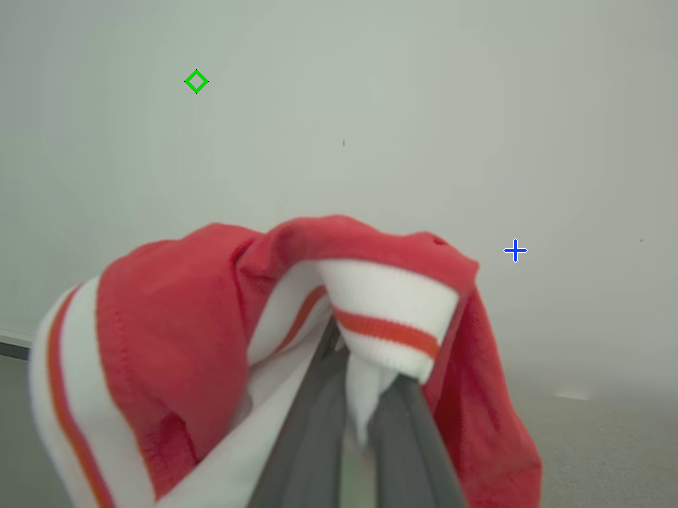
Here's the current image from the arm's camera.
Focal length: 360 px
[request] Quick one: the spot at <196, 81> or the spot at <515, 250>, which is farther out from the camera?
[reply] The spot at <196, 81>.
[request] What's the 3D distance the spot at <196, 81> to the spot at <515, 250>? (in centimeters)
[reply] About 50.3 cm.
